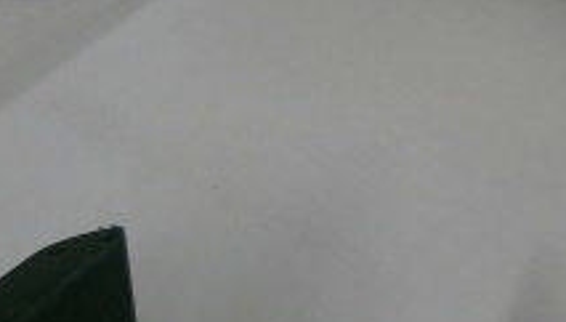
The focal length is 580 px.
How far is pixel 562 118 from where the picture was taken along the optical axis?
0.180 metres

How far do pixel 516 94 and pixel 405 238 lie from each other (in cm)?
7.4

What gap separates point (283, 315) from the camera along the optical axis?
0.133 meters

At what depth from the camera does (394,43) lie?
0.666 ft

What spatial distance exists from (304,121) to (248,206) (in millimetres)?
36

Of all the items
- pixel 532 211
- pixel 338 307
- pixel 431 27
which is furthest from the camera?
pixel 431 27

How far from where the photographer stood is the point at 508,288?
0.451ft

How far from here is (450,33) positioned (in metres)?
0.208

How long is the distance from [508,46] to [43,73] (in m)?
0.155

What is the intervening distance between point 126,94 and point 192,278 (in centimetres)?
6.8

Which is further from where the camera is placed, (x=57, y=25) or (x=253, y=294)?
(x=57, y=25)

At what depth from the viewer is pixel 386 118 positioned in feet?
0.583

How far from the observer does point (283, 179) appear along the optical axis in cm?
16.1

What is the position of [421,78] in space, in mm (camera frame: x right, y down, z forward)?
(46, -27, 191)

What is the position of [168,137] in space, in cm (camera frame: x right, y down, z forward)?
(-3.1, -0.6, 17.0)

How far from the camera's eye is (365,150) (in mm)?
168

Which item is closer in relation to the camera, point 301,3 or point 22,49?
point 22,49

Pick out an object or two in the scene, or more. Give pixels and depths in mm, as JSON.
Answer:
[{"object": "white table", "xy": [466, 91], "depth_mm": 187}]
